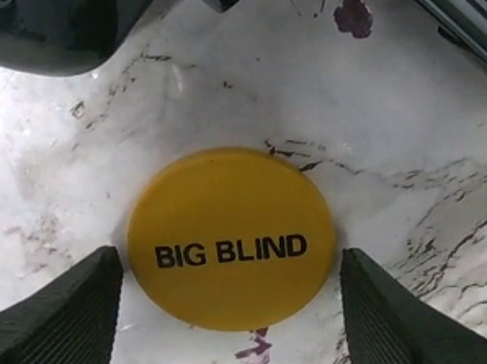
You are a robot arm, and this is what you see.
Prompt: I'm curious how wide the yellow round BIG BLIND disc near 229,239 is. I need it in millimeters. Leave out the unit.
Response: 46

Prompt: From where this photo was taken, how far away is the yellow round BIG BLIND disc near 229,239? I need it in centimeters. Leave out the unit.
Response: 14.4

